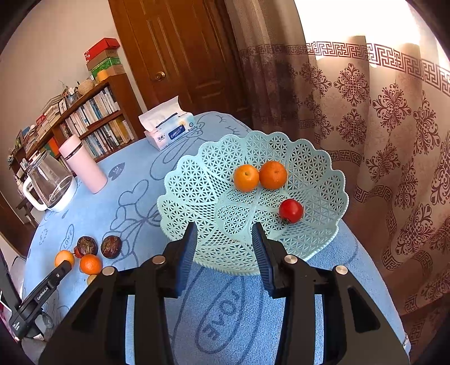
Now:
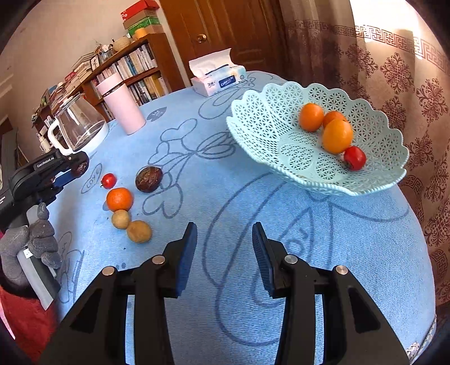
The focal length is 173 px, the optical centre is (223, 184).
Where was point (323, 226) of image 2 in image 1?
[254, 288]
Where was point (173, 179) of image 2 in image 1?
[130, 246]
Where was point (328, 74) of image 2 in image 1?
[284, 98]
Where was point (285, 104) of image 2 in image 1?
[222, 160]
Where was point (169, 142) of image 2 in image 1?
[126, 207]
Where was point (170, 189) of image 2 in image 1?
[128, 256]
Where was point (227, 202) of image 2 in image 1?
hidden
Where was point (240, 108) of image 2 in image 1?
[174, 180]
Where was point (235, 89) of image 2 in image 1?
[184, 139]
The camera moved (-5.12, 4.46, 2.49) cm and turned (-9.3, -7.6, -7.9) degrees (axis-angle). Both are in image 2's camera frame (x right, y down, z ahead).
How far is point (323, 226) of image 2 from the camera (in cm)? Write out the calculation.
Same point in image 1: (254, 288)
Lens distortion: too large to triangulate
Depth: about 13.1 cm
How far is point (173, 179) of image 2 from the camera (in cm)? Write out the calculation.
Same point in image 1: (130, 246)
Lens distortion: too large to triangulate
Depth: about 22.2 cm
